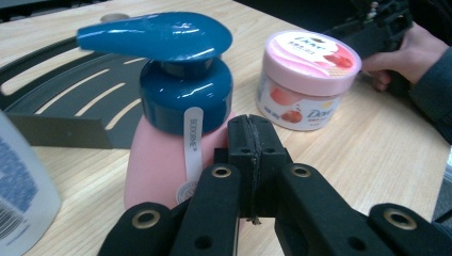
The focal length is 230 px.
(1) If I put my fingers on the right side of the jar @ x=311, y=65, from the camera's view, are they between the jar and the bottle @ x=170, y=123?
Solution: No.
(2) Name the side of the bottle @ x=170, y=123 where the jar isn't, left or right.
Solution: Left.
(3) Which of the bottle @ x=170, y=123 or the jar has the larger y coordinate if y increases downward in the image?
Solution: The bottle.
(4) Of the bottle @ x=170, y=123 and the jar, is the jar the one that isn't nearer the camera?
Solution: Yes.
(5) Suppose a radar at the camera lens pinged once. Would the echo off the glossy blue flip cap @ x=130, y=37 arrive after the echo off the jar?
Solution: No.
